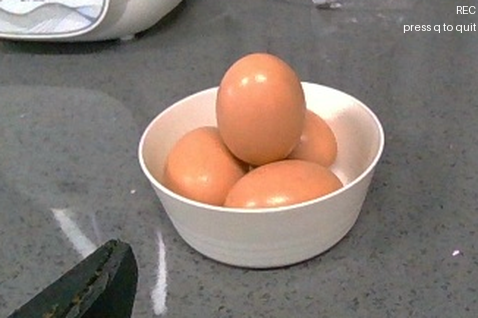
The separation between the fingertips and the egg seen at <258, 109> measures 7 in.
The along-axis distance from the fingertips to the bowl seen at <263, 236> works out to 5 in.
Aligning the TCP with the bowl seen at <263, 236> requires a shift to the left.
